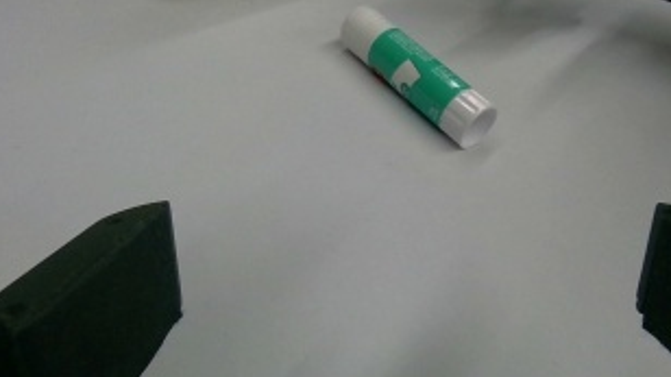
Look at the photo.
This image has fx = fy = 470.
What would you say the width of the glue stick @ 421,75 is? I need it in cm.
Roughly 2.6 centimetres.
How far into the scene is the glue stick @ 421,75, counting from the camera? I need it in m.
It's about 0.231 metres away.
